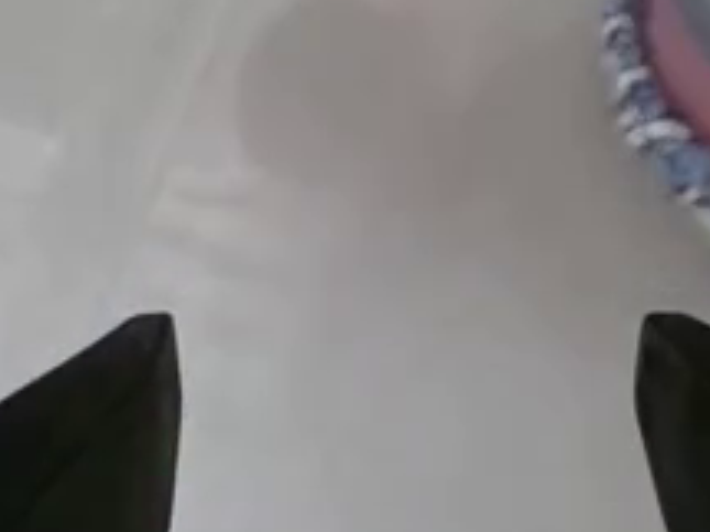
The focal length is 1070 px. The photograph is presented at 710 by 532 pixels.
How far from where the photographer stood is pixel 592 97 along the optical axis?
47.5 centimetres

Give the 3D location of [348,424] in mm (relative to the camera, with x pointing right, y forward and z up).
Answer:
(-3, 396, -57)

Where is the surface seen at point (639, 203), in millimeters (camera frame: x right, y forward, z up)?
(118, 454, 27)

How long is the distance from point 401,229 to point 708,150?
121 millimetres

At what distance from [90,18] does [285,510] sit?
0.23 meters

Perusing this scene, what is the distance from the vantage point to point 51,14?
0.45m

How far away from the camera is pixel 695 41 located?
372 mm

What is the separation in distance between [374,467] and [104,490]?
0.32 meters

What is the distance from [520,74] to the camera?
47.4 cm

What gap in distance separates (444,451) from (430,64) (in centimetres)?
17.2

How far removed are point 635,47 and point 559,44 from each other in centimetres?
8.3

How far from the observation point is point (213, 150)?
1.433 feet

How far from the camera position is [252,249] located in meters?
0.42

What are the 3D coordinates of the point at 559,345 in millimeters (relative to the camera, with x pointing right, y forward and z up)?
(78, 420, -30)

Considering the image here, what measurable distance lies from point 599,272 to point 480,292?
5.1 centimetres

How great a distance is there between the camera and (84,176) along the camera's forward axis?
424mm

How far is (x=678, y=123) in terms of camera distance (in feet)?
1.27

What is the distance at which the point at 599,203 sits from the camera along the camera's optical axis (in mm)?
451
